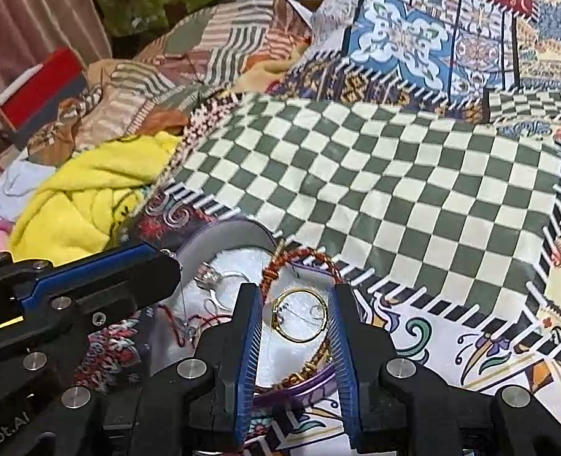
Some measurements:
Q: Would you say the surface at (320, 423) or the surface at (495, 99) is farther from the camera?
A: the surface at (495, 99)
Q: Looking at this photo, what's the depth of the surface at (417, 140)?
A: 22.0 centimeters
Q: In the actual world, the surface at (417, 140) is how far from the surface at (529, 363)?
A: 14.6 centimeters
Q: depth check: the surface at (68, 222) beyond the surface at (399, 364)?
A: yes
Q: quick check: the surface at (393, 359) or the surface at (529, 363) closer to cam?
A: the surface at (393, 359)
